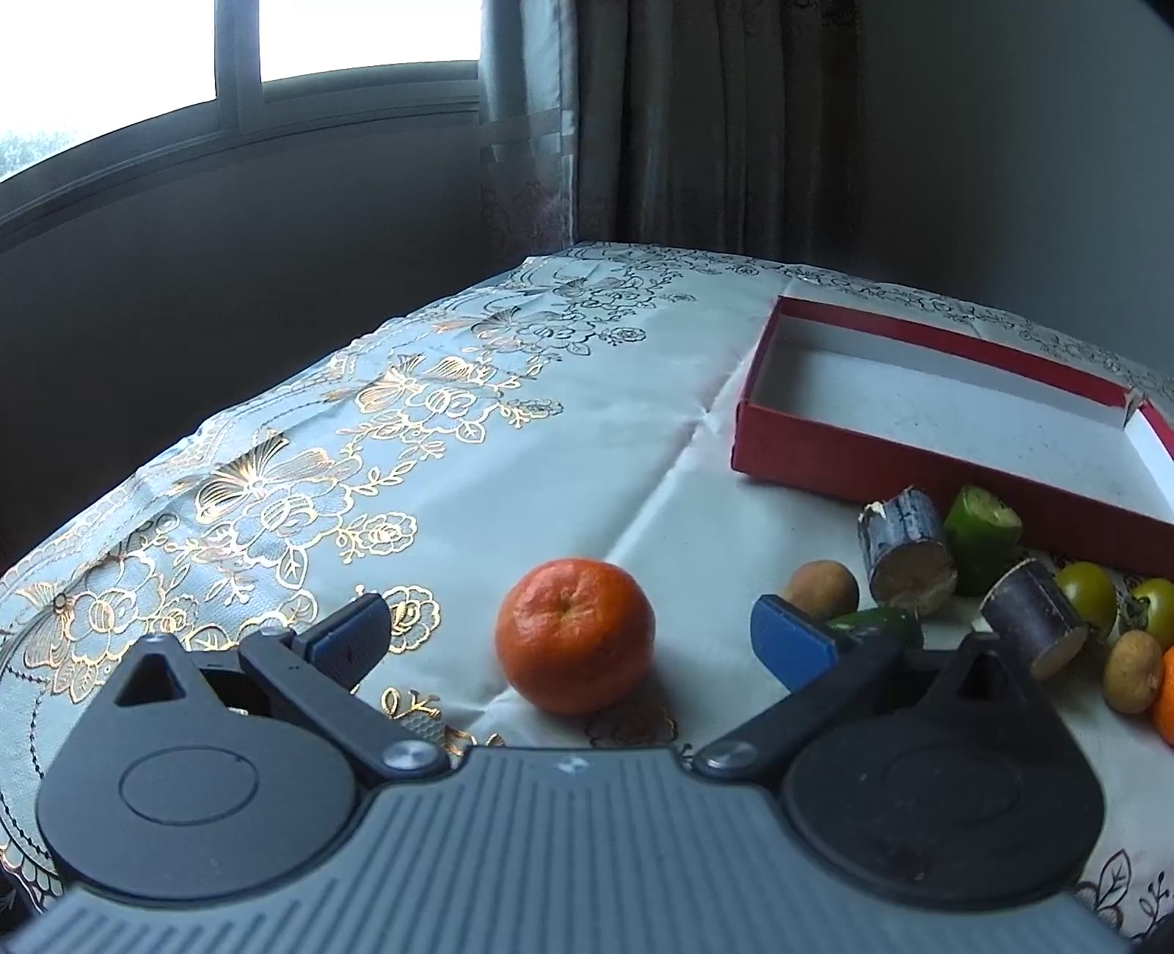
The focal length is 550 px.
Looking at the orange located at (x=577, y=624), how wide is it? Around 4.3 centimetres
